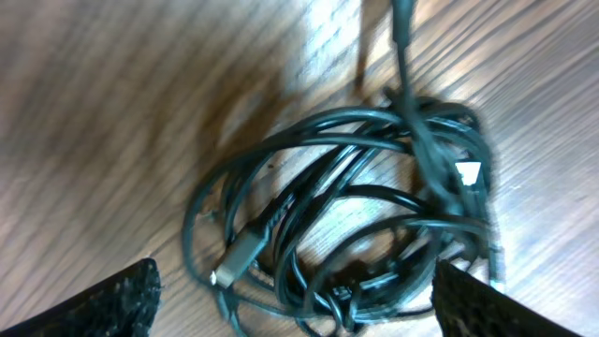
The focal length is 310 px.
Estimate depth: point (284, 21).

around 11.4 centimeters

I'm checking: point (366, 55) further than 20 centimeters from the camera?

no

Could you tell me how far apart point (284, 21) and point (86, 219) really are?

around 12.1 centimeters

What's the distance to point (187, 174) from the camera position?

around 13.3 centimeters

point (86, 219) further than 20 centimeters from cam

no

